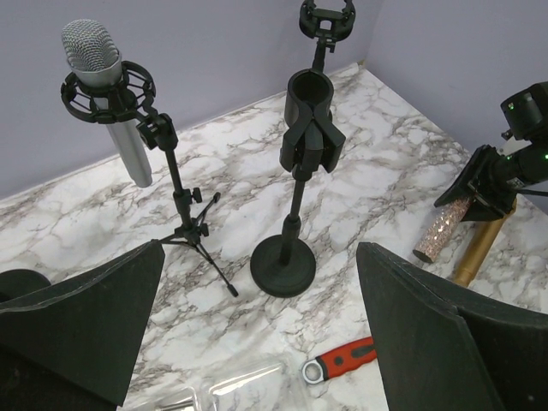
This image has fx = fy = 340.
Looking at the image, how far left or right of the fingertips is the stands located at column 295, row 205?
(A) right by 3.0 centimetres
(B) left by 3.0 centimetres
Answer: A
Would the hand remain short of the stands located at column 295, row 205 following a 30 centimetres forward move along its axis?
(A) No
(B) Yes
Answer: A
